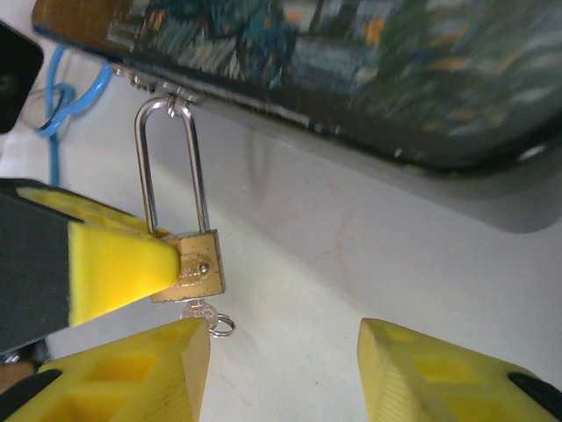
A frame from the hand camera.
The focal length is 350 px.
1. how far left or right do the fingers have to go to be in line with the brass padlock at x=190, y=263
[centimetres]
3.7 centimetres to the left.
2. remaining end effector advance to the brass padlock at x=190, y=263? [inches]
1.7 inches.
